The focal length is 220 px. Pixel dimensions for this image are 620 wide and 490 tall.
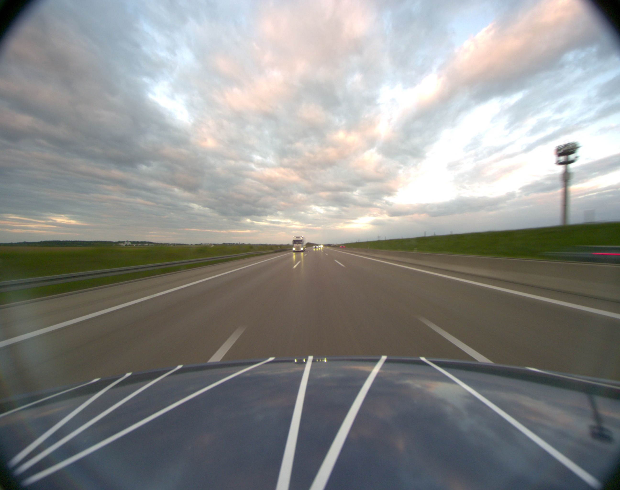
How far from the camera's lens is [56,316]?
5.70 metres

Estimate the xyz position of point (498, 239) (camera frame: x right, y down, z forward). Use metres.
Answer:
(31.67, -1.32, 36.77)

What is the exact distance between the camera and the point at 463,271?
10081mm

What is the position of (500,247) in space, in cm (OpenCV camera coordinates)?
(2970, 9, 3412)

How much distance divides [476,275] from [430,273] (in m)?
2.34

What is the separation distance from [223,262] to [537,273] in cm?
2126

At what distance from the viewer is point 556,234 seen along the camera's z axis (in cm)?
2883

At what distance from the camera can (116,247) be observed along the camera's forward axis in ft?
45.6

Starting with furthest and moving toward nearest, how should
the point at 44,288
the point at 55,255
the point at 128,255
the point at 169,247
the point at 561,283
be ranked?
the point at 169,247 > the point at 128,255 > the point at 55,255 > the point at 44,288 > the point at 561,283

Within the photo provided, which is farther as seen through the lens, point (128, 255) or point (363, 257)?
point (363, 257)

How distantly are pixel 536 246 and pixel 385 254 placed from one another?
24.0 meters

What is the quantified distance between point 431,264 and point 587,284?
7392 mm

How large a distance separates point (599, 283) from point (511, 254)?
33.2 m

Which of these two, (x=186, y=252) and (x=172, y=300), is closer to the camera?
(x=172, y=300)

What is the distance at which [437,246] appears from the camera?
171 ft

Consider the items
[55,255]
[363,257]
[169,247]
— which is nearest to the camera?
[55,255]

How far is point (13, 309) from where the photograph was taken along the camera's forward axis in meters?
6.23

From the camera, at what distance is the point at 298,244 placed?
175ft

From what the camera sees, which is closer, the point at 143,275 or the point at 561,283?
the point at 561,283

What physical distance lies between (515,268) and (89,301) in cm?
1457

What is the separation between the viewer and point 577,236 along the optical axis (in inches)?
1020

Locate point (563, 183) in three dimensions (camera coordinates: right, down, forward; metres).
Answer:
(83.84, -21.11, 72.25)

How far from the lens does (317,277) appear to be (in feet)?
36.3
